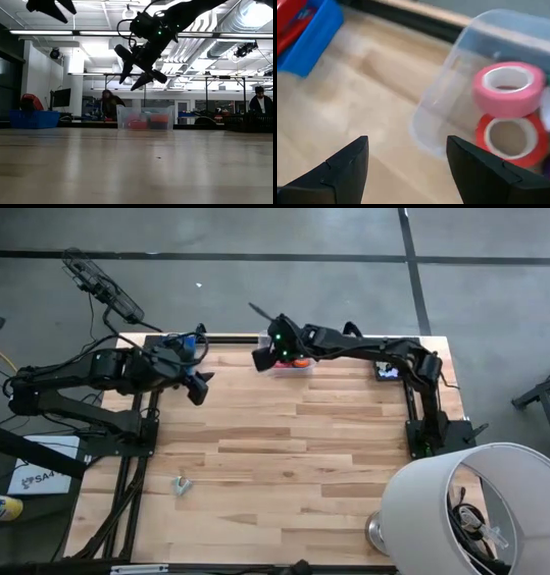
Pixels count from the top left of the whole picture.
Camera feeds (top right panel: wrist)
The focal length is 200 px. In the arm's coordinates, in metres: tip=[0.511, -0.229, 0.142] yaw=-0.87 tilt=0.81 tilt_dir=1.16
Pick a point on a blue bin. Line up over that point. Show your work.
Blue bin: pixel (312, 38)
Spot straight below the gripper: (451, 162)
Error right in the picture ≈ -0.192 m
Error up in the picture ≈ 0.199 m
Picture right, in the arm's axes = (cos(yaw), sin(yaw)) = (cos(-0.87), sin(-0.87)) = (0.645, -0.764)
Picture up, in the arm's axes = (-sin(yaw), cos(yaw)) = (0.764, 0.645)
Move = error right × picture right + error up × picture up = -0.192 × (0.645, -0.764) + 0.199 × (0.764, 0.645) = (0.028, 0.275) m
New position = tip + move = (0.511, -0.229) + (0.028, 0.275) = (0.539, 0.046) m
Length of the move = √(0.028² + 0.275²) = 0.276 m
Lined up before moving (within 0.02 m)? 0.276 ≥ 0.02, so no
